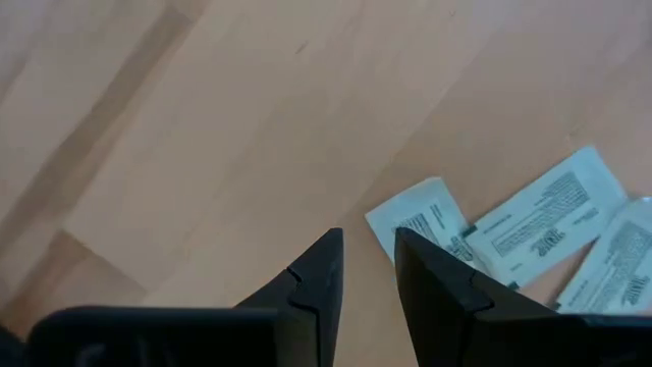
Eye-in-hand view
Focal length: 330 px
Q: How much distance separates the camera from the surface at (229, 64)? Use a full sentence.
A: The range from the camera to the surface at (229, 64) is 0.128 metres.
Q: distance from camera to the surface at (396, 313)? Use a full sentence.
A: The surface at (396, 313) sits 0.141 metres from the camera.
Q: Along the viewing direction, how far away is the surface at (573, 54)? Use a full sentence.
A: In camera coordinates, the surface at (573, 54) has a depth of 0.126 metres.
Q: how far is it the surface at (376, 94) to the surface at (229, 64)
Use a full sentence.
A: The straight-line distance between the surface at (376, 94) and the surface at (229, 64) is 0.058 metres.
